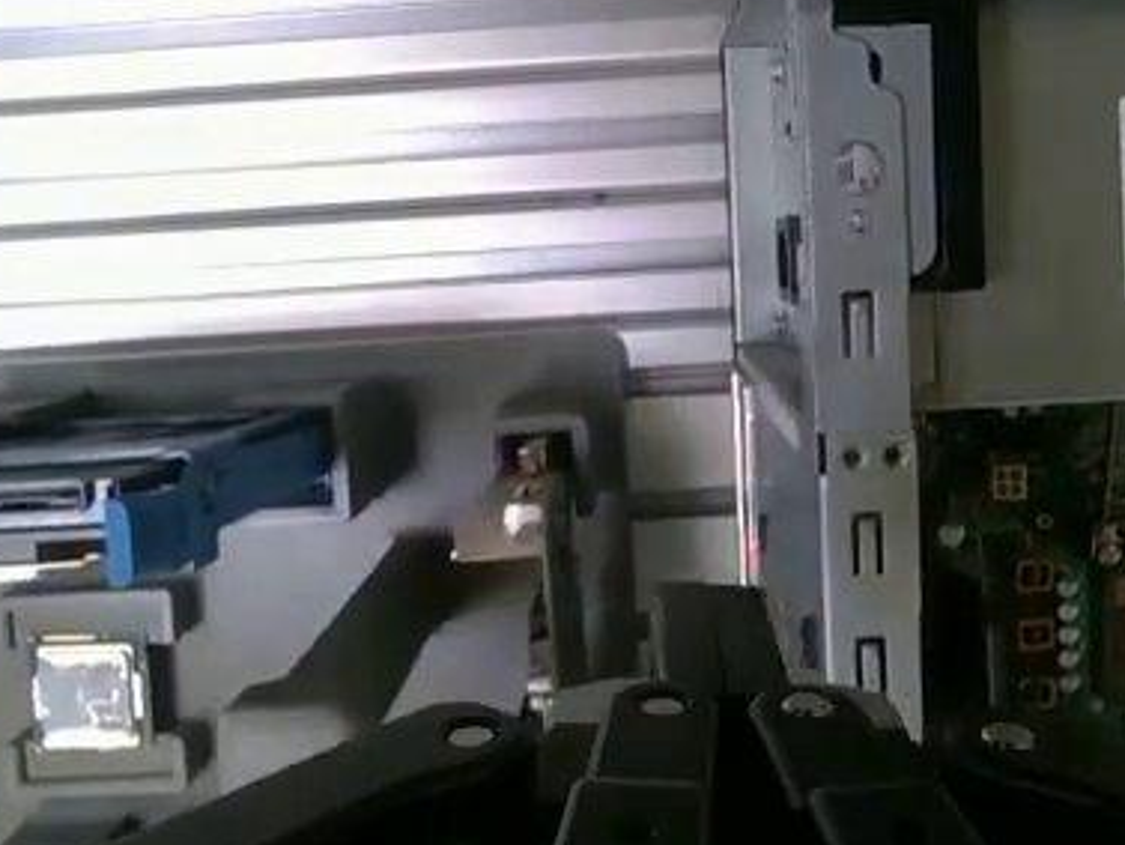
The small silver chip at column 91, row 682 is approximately 3 cm in width.
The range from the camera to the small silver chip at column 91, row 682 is 36 cm.
